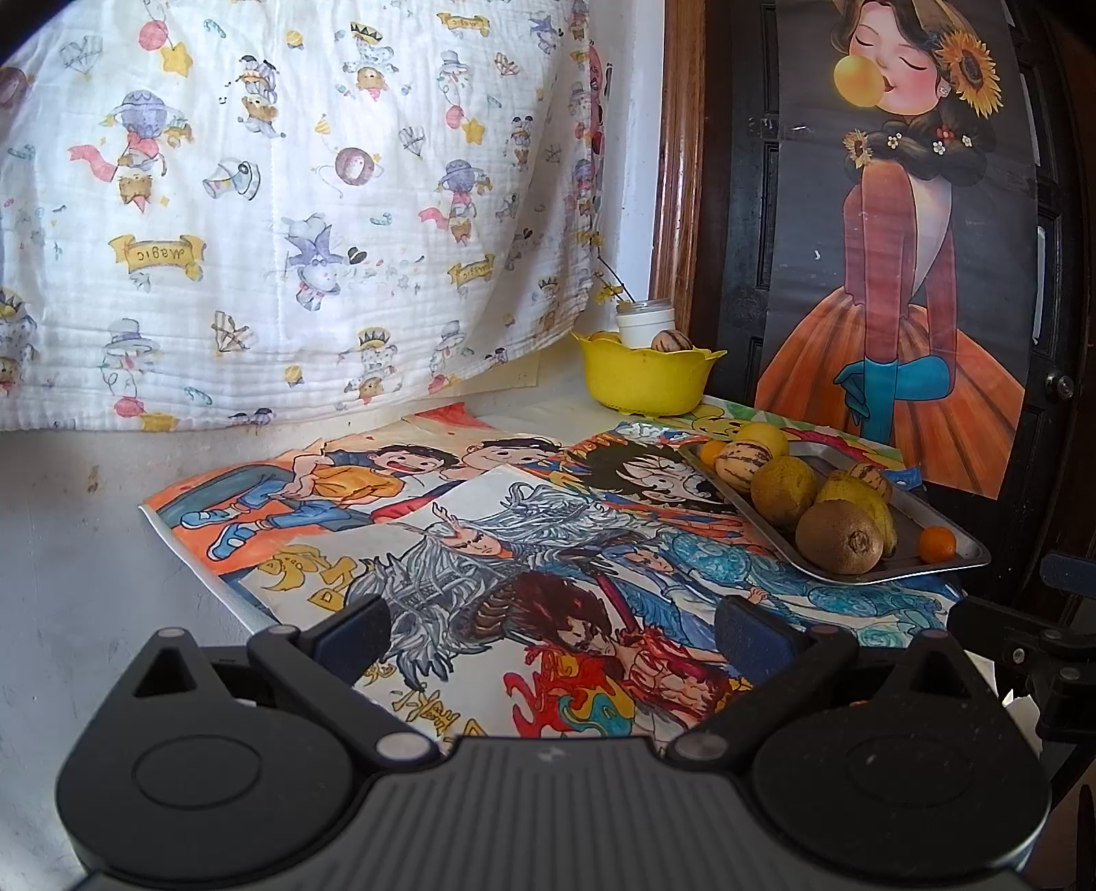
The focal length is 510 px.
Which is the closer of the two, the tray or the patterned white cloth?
the patterned white cloth
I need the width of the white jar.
about 80 millimetres
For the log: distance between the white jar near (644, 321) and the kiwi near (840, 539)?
about 460 millimetres
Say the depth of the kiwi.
about 272 millimetres
